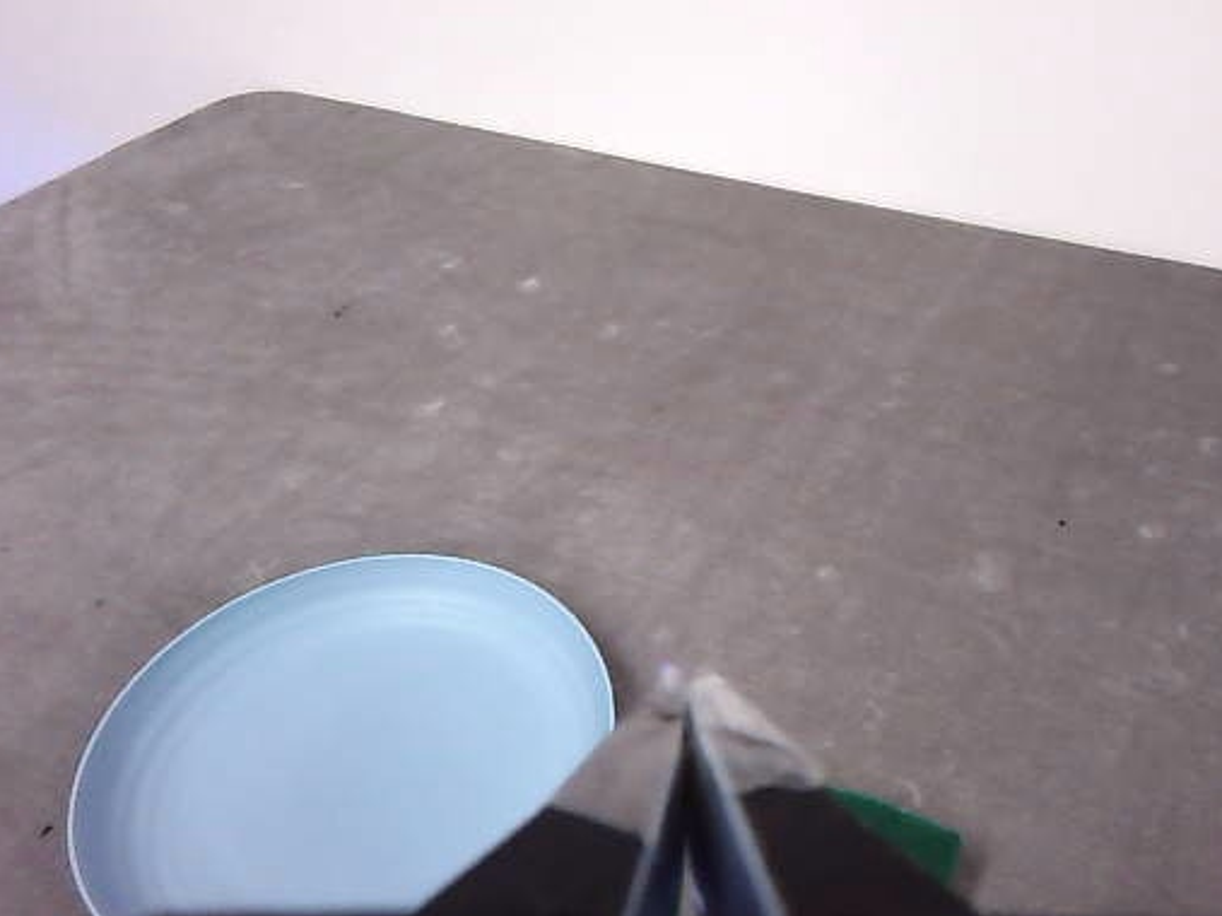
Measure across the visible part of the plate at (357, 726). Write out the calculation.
Physical size ≈ 19.4 cm
Edges: (85, 751), (611, 720)
Apparent size = √((611 - 85)² + (751 - 720)²) = 527 px
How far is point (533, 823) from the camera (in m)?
0.09
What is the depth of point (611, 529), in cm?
54.1
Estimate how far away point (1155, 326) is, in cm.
67.0
